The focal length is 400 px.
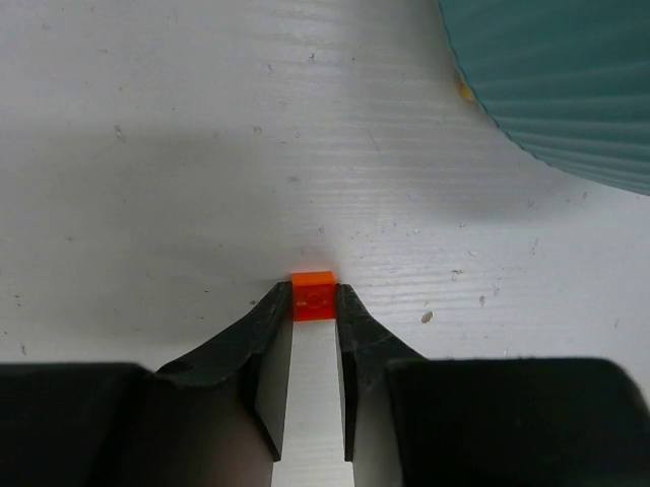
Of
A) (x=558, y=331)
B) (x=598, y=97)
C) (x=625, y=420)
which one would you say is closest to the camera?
(x=625, y=420)

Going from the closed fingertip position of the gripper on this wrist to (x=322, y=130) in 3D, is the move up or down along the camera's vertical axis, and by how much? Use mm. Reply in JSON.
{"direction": "up", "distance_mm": 57}

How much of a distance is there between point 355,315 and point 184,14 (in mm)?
103

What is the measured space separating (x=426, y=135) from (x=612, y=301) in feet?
0.387

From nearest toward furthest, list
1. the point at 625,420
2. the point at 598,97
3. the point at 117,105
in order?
the point at 625,420 → the point at 598,97 → the point at 117,105

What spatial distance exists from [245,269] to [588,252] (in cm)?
14.2

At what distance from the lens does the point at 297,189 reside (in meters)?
0.140

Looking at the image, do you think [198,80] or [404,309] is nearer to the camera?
[198,80]

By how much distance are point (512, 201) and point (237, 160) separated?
105mm

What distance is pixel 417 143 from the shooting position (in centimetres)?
14.2

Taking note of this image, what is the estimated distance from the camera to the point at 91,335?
0.478ft

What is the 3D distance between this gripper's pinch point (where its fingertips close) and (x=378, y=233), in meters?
0.033

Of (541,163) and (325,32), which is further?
(541,163)

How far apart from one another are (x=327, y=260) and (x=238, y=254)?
0.033 metres

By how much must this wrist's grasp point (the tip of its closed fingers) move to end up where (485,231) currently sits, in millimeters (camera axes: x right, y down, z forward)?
(68, -23, 7)

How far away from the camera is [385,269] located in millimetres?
155

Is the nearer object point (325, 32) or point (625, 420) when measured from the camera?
point (625, 420)

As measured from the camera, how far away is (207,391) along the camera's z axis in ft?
0.150

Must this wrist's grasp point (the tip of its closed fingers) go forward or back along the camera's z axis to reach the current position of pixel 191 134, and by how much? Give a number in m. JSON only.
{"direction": "back", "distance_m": 0.020}

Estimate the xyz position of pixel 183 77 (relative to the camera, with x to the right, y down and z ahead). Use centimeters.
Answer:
(-4.6, -5.4, 12.4)

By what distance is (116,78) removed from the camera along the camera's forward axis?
122 millimetres

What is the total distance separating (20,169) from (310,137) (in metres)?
0.094

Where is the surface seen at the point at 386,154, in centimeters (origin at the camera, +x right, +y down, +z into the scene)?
(2.1, -3.4, 14.1)

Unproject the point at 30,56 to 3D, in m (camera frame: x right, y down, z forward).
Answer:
(-0.088, -0.057, 0.117)

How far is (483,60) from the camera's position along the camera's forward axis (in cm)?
9.6

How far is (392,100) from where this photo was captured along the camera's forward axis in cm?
13.6

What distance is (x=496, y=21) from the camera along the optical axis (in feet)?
0.275
